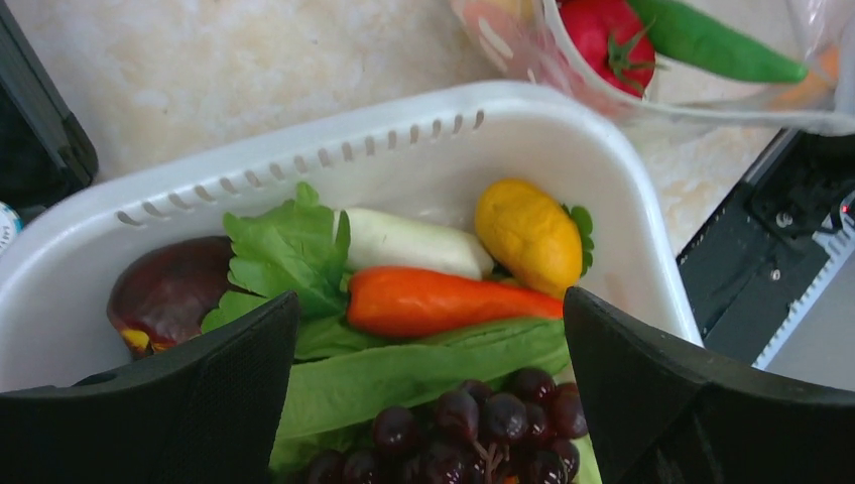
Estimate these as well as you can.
<question>Follow the gripper's pointing line: does it get within 5 centimetres of the white basket at [404, 156]? (yes/no)</question>
<answer>yes</answer>
<question>Follow the gripper's pointing line: does it get within 5 centimetres of the yellow lemon at [526, 231]? (yes/no)</question>
<answer>no</answer>
<question>How far away from the fingertips is the long green pod at [693, 39]? No need to be exact.</question>
<answer>23 centimetres</answer>
<question>Going 20 centimetres along the direction the fingers point: short of the yellow lemon at [526, 231] still? (yes/no)</question>
<answer>no</answer>
<question>Can you tell how far the white basket at [404, 156] is from the camera? No need to be exact.</question>
<answer>24 centimetres</answer>
